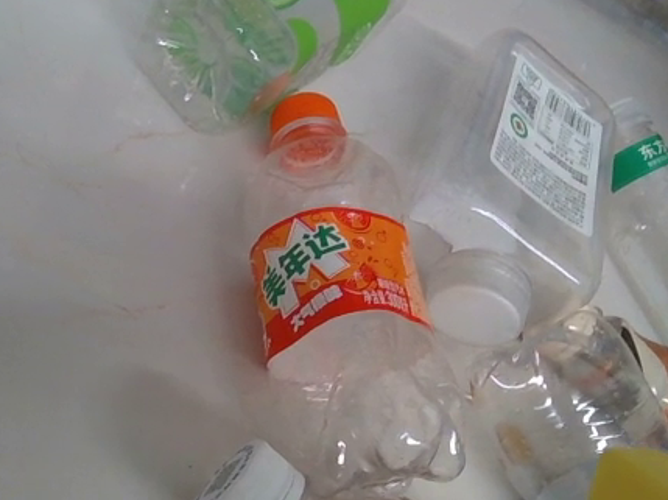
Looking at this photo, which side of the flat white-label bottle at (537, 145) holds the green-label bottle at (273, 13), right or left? left
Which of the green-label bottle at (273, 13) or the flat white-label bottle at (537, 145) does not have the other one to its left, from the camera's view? the green-label bottle
